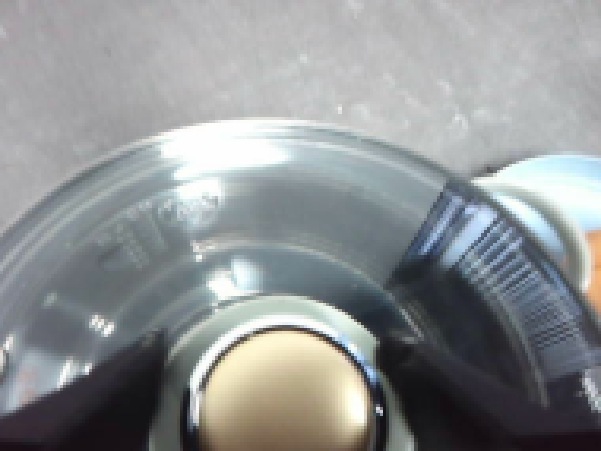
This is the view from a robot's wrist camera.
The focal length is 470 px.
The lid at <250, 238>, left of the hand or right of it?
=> Left.
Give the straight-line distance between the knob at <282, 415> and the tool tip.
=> Approximately 2.5 cm.
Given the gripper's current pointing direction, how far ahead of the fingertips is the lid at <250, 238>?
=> About 10.0 cm.
